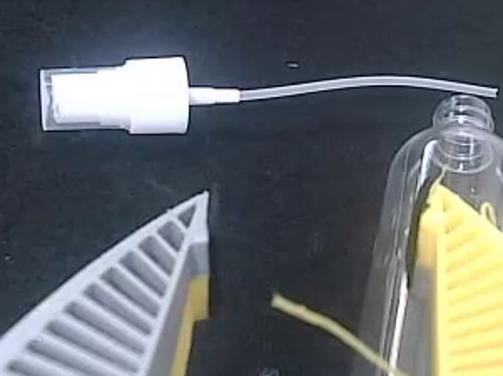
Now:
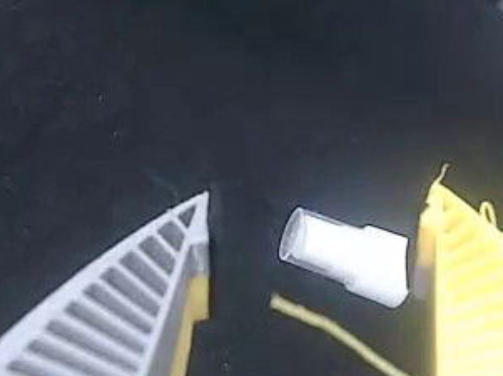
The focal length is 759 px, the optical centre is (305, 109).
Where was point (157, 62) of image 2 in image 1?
out of view
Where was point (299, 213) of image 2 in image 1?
[50, 78]
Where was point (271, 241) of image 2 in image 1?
[32, 118]
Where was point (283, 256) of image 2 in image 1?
[49, 129]
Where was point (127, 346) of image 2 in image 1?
on the gripper
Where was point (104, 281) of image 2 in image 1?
on the gripper
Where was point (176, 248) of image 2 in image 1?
on the gripper
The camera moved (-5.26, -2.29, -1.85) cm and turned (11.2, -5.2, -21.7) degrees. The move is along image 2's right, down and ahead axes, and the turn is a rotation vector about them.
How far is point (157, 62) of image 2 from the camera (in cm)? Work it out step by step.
Match in image 1: out of view, so can't triangulate
Depth by eye ≈ 27.3 cm
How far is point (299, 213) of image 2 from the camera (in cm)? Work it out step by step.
Match in image 1: (50, 78)
Lens distortion: small
With the camera's turn undone = (50, 78) rotated by (-11.2, 5.2, 21.7) degrees = (124, 145)
Parallax in x = 124 - 299 = -175 px
Pixels from centre = 124 - 305 = -181 px
Depth = (focal length × move right - pixels from centre × move ahead) / parallax = (759 × (-5.26) - (-181) × (-1.85)) / (-175) = (-3992.34 - 334.85) / (-175) = -4327.19 / (-175) = 24.7 cm
